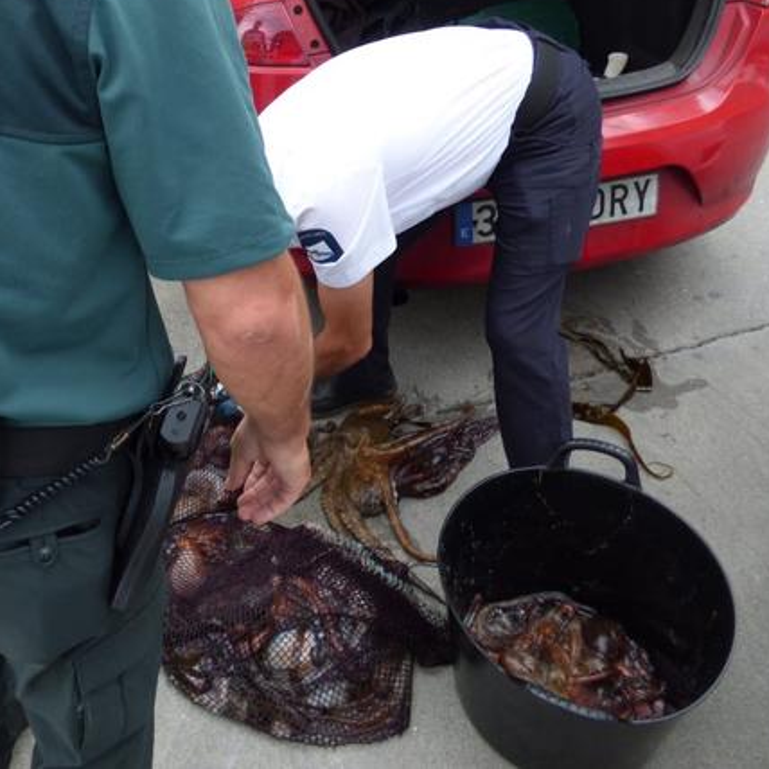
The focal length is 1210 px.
Find the true width of the black mesh net bag at x=290, y=618. Measure in feet.
1.3 feet
From the image, estimate how long the license plate really is. Measure in feet.
1.5 feet
will need to grip the dark uniform trousers at x=521, y=270, how wide is it
Measure in feet.
1.1 feet
Now determine: the license plate or the black mesh net bag at x=290, y=618, which is farther from the camera?
the license plate
